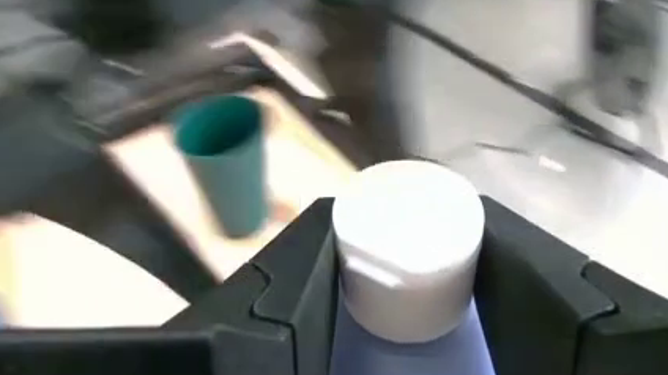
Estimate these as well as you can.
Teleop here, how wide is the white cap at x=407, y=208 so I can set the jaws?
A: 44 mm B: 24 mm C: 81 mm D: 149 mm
B
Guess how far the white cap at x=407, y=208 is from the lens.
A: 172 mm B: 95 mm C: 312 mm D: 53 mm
B
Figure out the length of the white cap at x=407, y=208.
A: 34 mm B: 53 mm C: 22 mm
A
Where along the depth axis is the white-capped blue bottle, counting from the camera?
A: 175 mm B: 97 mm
B
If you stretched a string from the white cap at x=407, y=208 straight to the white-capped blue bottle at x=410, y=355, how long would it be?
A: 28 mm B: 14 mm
A
